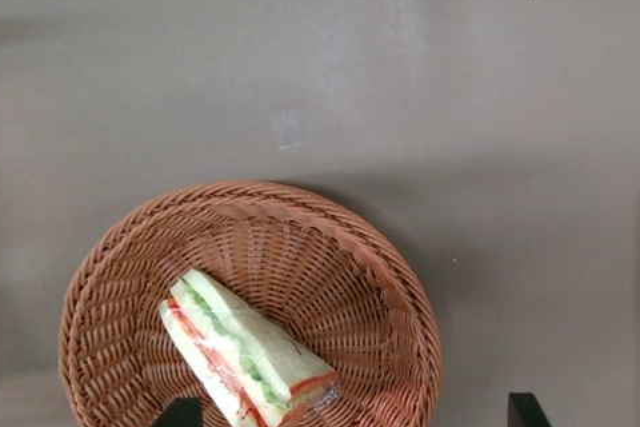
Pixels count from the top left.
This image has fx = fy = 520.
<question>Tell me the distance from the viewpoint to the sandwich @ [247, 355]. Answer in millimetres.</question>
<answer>about 362 millimetres</answer>
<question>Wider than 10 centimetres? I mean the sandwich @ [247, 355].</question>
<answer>no</answer>
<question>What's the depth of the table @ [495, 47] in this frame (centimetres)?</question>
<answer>about 41.8 centimetres</answer>
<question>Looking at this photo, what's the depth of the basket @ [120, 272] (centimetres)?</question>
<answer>about 40.4 centimetres</answer>
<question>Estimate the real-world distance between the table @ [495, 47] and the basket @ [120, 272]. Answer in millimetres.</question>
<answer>about 348 millimetres</answer>
